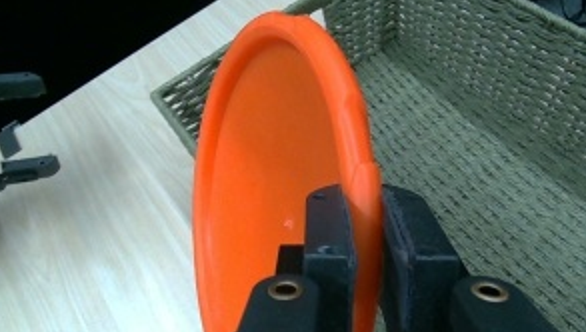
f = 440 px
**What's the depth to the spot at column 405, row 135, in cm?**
41.8 centimeters

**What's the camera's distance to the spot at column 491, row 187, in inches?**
14.6 inches

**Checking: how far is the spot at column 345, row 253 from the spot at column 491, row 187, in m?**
0.338 meters

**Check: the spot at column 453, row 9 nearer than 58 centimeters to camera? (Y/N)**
Y

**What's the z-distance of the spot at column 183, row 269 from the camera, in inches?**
15.8 inches

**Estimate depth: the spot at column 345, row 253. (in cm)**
7.5 centimeters

